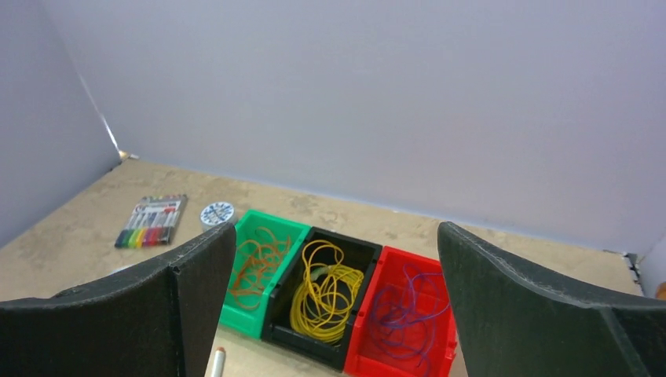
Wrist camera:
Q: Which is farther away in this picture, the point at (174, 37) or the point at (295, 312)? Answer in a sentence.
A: The point at (174, 37) sits farther back.
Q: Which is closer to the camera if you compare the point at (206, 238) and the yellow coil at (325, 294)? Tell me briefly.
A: Closer: the point at (206, 238)
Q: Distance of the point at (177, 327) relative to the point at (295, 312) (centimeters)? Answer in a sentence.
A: It comes to 43 cm.
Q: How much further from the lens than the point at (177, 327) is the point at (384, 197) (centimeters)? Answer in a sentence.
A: It's 61 cm deeper.
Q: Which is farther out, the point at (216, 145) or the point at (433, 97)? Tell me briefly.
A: the point at (216, 145)
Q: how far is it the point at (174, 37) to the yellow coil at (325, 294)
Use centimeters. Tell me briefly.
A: Just about 53 cm.
